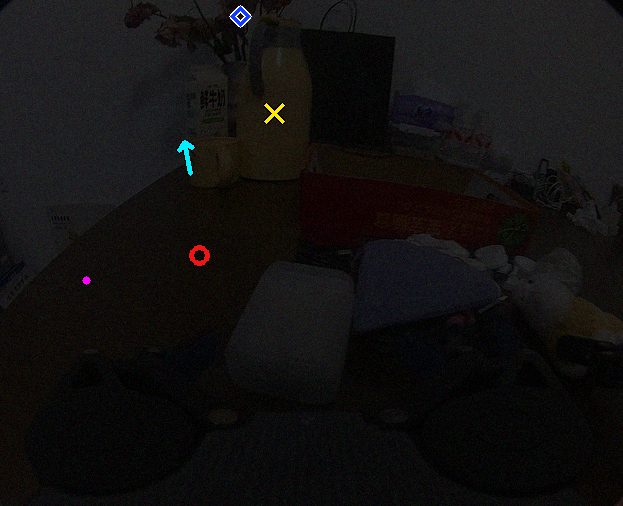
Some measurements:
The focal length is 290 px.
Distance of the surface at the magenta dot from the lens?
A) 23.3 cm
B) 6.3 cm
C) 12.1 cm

A)

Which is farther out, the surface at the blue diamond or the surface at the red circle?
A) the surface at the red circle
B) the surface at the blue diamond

B)

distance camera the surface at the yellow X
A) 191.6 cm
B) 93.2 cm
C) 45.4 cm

C)

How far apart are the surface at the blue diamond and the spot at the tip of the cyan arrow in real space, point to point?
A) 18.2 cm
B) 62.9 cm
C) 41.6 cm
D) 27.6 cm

C)

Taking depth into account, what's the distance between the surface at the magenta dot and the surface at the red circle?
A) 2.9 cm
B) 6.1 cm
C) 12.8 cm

C)

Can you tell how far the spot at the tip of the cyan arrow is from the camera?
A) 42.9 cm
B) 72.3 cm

B)

